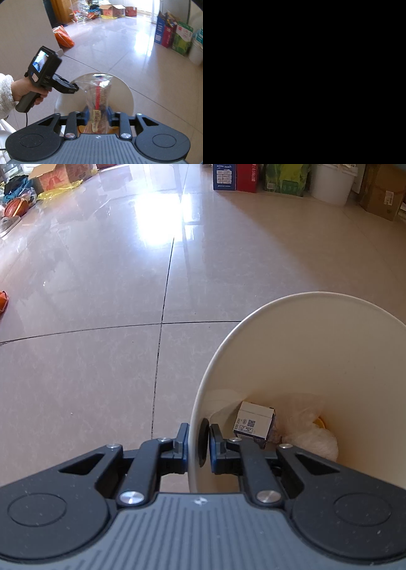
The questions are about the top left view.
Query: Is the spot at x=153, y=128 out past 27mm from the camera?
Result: Yes.
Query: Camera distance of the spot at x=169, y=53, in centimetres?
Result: 80.4cm.
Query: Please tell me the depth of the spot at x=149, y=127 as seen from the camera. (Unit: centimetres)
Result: 6.3cm.
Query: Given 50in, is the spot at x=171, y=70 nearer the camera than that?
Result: Yes.
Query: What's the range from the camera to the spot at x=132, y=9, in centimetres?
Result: 166.2cm.
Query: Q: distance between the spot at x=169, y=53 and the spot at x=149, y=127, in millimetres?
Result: 1123mm.
